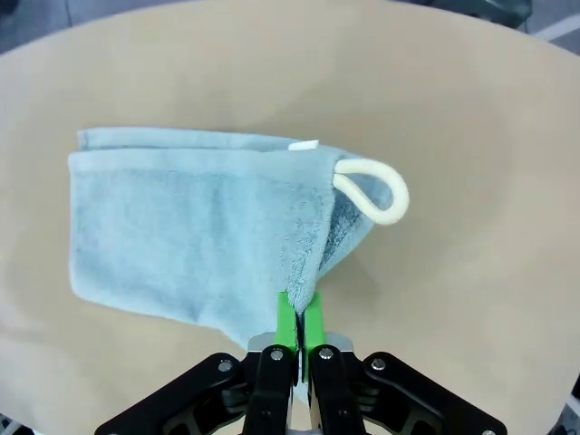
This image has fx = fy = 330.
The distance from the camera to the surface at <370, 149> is 28 cm.
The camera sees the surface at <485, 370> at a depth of 32 cm.
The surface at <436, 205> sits 29 cm from the camera.
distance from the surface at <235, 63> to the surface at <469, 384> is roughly 44 cm
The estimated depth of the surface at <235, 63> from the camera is 27 cm.
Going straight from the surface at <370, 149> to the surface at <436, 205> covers 8 cm.
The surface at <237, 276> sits 30 cm from the camera.
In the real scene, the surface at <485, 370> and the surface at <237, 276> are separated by 31 cm, point to point.
